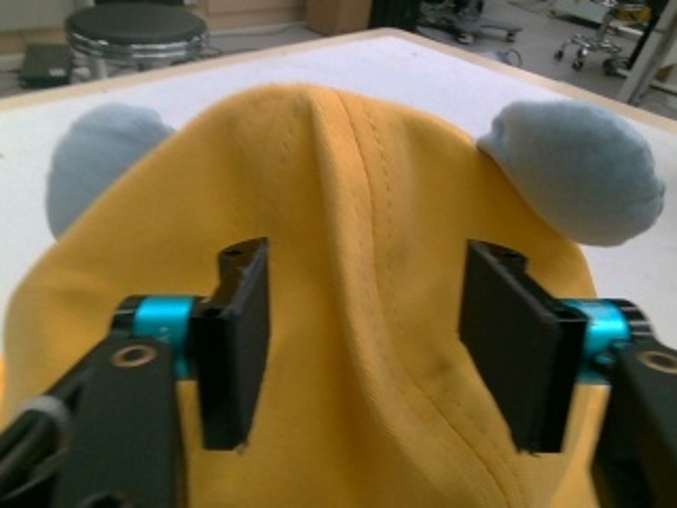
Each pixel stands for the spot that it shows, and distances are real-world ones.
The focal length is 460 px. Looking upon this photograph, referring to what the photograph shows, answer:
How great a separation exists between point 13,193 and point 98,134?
7.61 inches

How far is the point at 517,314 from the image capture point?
78 mm

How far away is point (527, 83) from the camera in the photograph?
0.53 m

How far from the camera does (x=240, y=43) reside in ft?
8.76

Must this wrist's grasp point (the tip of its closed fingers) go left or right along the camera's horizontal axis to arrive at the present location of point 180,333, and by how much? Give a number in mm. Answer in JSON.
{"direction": "left", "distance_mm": 31}

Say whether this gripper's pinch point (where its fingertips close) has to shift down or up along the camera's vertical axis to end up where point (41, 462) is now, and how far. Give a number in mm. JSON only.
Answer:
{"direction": "down", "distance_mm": 19}

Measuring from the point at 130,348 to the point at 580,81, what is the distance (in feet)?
11.60

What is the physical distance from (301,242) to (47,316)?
2.09 inches

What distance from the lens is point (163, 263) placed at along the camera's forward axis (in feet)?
0.31

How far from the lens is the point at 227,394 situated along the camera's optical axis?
0.07 m

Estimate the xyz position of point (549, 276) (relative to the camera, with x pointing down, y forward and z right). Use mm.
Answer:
(5, 112, 51)

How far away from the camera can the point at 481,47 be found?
331.8 cm

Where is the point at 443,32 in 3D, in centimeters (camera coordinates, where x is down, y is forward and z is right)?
(-170.5, 354.7, 80.3)

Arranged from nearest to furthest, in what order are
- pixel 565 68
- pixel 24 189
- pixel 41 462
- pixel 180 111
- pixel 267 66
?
1. pixel 41 462
2. pixel 24 189
3. pixel 180 111
4. pixel 267 66
5. pixel 565 68

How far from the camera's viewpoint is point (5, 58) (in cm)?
189.3

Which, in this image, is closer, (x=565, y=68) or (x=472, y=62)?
(x=472, y=62)

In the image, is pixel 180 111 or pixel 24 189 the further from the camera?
pixel 180 111

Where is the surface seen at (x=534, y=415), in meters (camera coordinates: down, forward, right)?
(0.025, 0.072, 0.030)

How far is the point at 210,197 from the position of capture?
0.10 meters

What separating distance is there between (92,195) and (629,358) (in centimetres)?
10.7

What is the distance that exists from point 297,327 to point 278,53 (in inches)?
18.70

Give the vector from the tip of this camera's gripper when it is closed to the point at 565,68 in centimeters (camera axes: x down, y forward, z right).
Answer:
(-127.6, 306.8, 154.9)

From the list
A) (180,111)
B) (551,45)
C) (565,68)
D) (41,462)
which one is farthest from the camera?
(551,45)

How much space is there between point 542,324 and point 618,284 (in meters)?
0.23

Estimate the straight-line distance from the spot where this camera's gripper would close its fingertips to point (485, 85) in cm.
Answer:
46.0

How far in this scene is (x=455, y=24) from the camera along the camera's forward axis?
3.47 m

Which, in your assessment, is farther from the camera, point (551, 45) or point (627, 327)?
point (551, 45)
